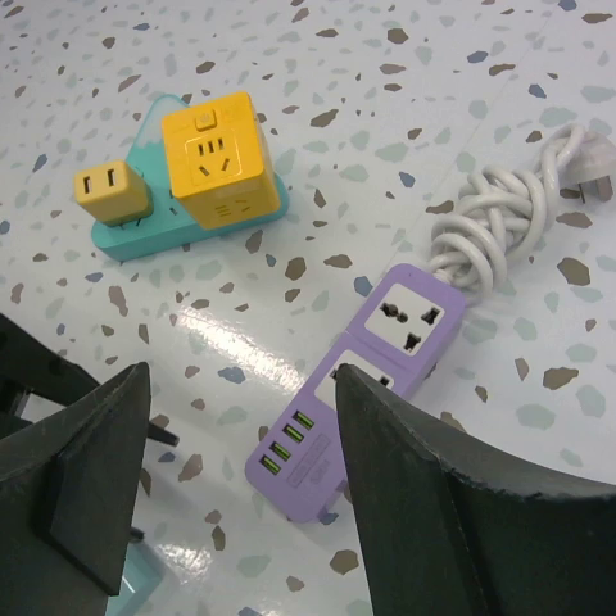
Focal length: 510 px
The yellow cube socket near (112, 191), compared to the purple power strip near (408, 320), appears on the left side in the image.
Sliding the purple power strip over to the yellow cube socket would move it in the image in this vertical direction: up.
